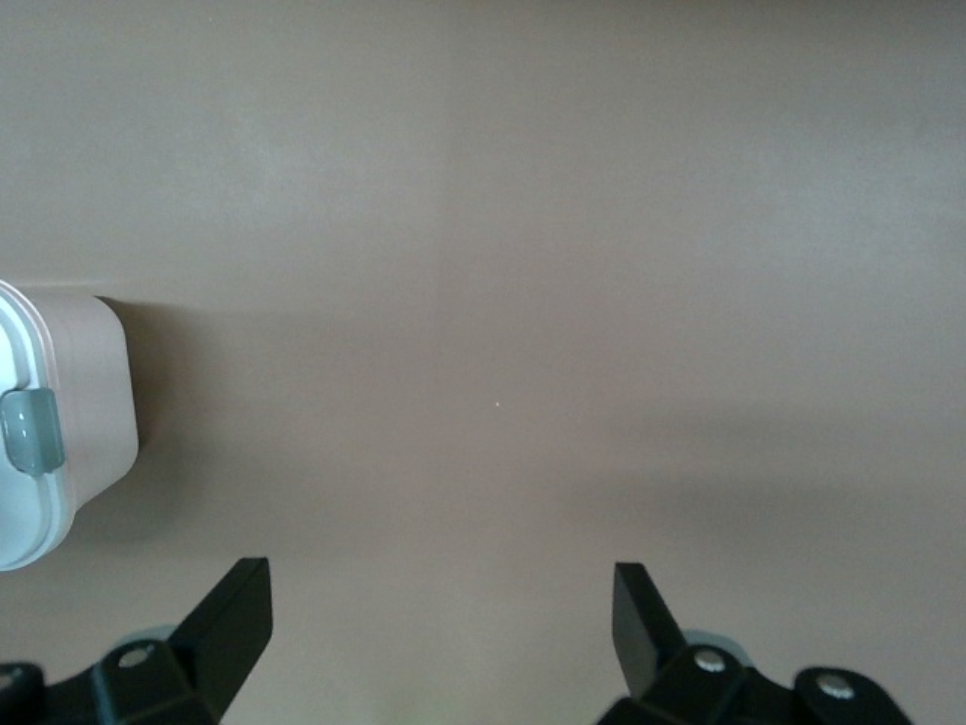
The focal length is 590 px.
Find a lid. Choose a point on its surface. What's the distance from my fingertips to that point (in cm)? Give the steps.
Where the fingertips would meet: at (448, 577), depth: about 16.4 cm
Lid: at (35, 514), depth: about 44.8 cm
Forward = object depth - fingertip depth = 44.8 - 16.4 = 28.4 cm
Right of the fingertips: about -33.9 cm
Down from the fingertips: about 5.6 cm
Straight-line distance = sqrt(forward^2 + right^2 + down^2) = sqrt(28.4^2 + (-33.9)^2 + 5.6^2) = 44.6 cm
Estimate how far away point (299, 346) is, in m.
0.58
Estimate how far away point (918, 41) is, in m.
0.52
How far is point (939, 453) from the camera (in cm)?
57.9
